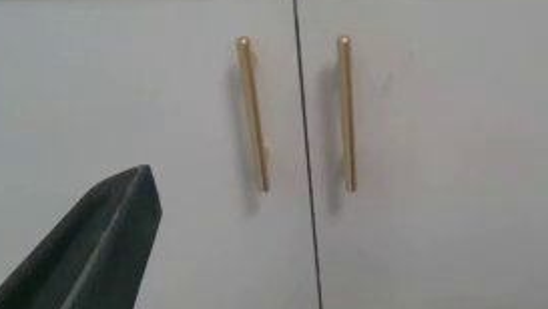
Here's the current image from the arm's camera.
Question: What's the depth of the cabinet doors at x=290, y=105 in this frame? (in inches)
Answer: 21.5 inches

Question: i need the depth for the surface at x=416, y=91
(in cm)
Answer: 52.8 centimeters

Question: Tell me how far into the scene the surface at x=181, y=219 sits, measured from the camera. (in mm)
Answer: 620 millimeters

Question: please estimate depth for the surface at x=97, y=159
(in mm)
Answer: 595 millimeters

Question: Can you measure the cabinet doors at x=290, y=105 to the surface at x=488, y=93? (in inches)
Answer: 6.4 inches

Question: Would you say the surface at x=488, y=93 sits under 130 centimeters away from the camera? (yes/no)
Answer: yes

